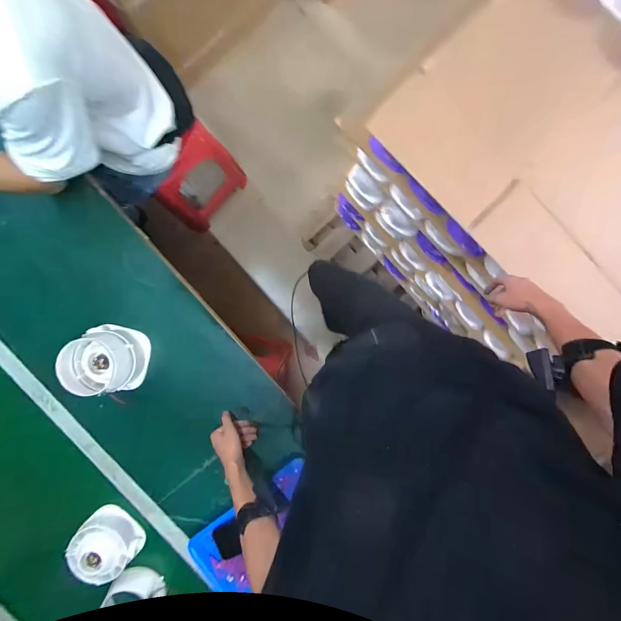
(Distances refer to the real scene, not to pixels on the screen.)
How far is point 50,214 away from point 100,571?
0.794 metres

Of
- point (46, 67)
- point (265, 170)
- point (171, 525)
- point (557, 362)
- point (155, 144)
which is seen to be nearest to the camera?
point (557, 362)

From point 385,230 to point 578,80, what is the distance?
0.561 m

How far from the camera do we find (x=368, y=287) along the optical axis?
0.670 metres

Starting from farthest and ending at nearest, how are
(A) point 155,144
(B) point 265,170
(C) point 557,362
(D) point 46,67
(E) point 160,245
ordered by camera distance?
(E) point 160,245 > (B) point 265,170 > (A) point 155,144 > (D) point 46,67 > (C) point 557,362

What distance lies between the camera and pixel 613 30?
0.673 meters

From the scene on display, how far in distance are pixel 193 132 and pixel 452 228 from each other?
83.4 cm

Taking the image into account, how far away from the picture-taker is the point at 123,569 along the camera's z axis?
675 millimetres

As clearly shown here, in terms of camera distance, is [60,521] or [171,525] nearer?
[171,525]

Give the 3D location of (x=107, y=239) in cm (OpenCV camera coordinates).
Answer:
(-51.6, -18.2, 77.8)

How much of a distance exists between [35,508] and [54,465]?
4.36 inches

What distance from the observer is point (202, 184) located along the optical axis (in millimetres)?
1396

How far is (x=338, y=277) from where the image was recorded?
73.8cm

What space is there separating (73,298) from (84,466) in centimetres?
58.9

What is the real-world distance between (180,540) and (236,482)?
265 mm

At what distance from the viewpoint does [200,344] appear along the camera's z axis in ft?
3.231

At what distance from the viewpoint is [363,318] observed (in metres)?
0.683

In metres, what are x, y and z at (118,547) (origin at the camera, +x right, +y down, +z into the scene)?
(-0.420, 0.520, 0.669)

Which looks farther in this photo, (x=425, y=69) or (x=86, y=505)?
(x=86, y=505)

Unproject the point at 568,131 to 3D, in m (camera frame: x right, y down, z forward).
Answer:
(0.651, -0.453, 0.770)

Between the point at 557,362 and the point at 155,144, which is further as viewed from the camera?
the point at 155,144

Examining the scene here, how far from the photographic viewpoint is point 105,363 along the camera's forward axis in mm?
617

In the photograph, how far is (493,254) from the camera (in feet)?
2.790
